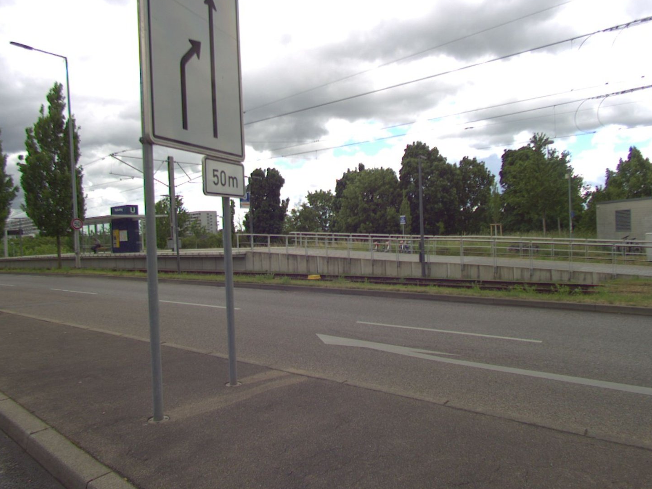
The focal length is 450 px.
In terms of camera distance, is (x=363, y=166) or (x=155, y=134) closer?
(x=155, y=134)

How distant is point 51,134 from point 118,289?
1557 centimetres

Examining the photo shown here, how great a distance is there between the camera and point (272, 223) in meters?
56.8

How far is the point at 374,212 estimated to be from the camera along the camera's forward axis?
4971cm

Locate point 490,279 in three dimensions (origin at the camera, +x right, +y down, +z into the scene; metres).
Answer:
(5.95, 1.23, 16.70)

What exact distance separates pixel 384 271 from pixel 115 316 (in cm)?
1206

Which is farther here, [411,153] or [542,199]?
[411,153]

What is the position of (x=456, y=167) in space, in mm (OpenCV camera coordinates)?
(13005, -7488, 45538)

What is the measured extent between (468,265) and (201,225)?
3904 centimetres

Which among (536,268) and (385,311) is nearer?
(385,311)

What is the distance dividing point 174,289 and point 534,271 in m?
12.2

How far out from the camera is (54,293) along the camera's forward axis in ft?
46.4

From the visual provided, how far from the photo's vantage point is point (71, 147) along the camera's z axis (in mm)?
25479

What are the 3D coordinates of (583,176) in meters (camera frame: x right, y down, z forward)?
(19.11, -4.92, 34.32)

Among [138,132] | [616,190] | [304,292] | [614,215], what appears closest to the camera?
[138,132]

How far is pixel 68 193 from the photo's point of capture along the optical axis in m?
25.0

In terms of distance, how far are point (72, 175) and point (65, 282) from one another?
9812mm

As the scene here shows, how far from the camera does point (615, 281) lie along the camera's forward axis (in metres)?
14.2

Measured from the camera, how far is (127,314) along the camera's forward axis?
9.61 meters

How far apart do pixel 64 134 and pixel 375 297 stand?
22.7 meters

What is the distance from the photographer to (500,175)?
42507 mm

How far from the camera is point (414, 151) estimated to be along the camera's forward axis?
150 feet

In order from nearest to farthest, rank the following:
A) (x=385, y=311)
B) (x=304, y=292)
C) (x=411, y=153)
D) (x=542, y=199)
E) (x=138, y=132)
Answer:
1. (x=138, y=132)
2. (x=385, y=311)
3. (x=304, y=292)
4. (x=542, y=199)
5. (x=411, y=153)
